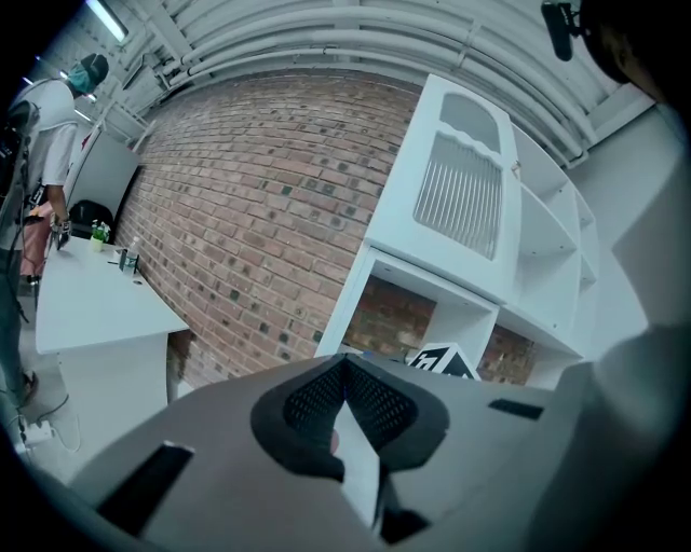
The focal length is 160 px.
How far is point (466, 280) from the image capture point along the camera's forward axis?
235 millimetres

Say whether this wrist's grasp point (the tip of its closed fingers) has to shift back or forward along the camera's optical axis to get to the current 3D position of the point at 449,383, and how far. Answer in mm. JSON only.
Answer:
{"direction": "back", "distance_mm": 53}

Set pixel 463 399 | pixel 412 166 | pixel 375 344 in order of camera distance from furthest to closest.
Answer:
pixel 375 344
pixel 412 166
pixel 463 399

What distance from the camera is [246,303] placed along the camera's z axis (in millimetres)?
570

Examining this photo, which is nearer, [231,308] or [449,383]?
[449,383]

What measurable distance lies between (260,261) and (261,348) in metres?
0.337

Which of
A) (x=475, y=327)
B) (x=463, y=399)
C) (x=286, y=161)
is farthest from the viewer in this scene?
(x=286, y=161)

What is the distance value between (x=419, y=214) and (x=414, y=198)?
0.027 metres

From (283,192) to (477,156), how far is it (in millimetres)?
645

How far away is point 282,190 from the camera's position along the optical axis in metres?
0.595

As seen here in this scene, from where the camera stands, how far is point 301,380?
6.4cm

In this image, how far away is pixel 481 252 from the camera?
9.52 inches

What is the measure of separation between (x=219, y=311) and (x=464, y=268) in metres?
0.810

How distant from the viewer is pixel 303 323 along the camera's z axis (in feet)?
1.828

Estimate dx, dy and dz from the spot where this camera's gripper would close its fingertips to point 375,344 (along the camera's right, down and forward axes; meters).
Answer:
(0.101, 0.195, 0.438)

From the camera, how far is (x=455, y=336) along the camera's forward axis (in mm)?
325

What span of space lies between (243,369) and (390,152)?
3.608ft

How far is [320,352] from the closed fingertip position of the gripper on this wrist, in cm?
16.8

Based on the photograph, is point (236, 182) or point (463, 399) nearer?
point (463, 399)

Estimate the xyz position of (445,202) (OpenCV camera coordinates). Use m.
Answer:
(0.181, -0.131, 0.252)

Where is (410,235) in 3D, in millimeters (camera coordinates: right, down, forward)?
(104, -62, 243)

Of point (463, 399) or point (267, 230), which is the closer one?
point (463, 399)

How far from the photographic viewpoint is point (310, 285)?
56.5 centimetres

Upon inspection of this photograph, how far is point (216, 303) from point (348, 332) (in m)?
0.556

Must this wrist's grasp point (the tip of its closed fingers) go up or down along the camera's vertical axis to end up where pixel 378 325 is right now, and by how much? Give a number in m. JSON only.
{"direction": "down", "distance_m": 0.123}

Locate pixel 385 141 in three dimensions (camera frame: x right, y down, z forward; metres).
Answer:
(0.183, -0.590, 0.591)

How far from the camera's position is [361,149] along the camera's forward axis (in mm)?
593
